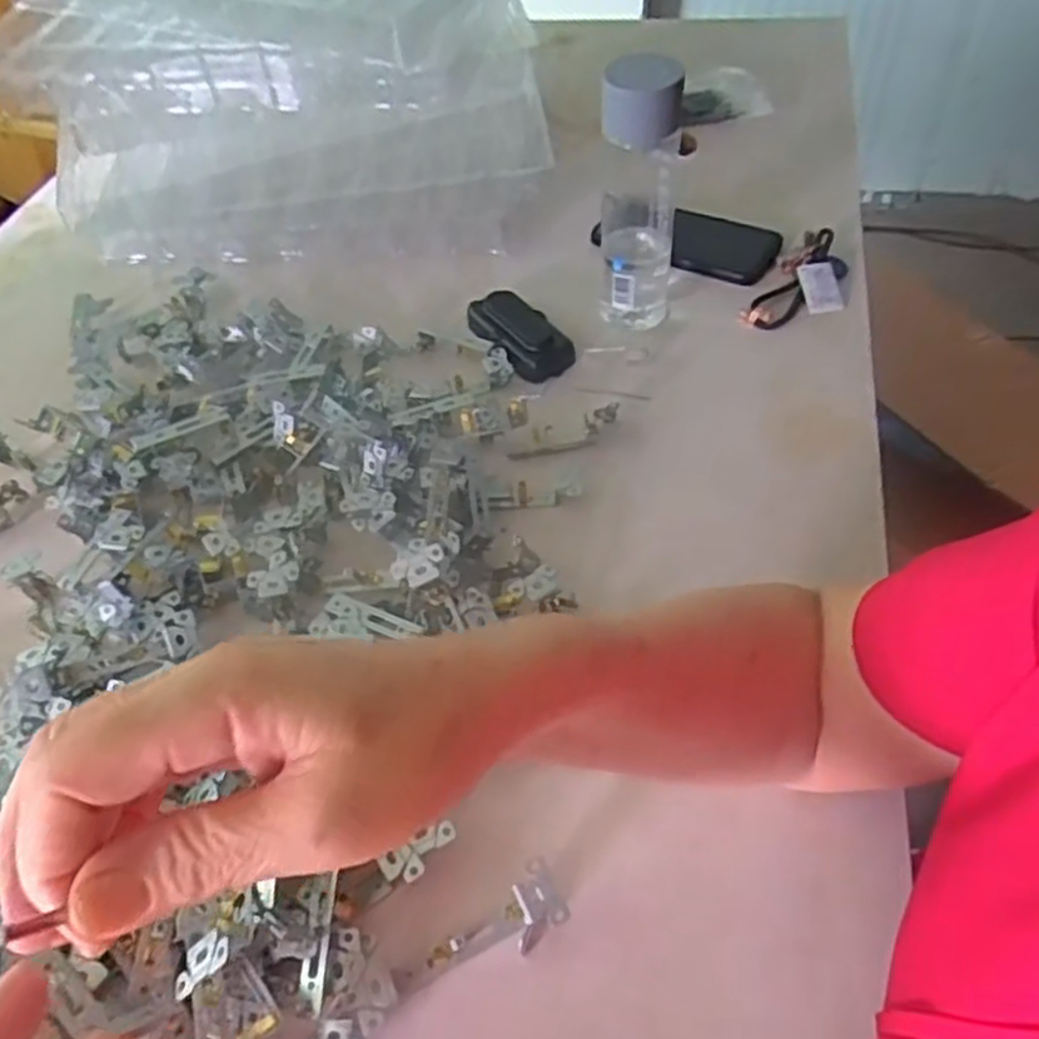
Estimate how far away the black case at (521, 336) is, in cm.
67.9
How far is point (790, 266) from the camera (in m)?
0.69
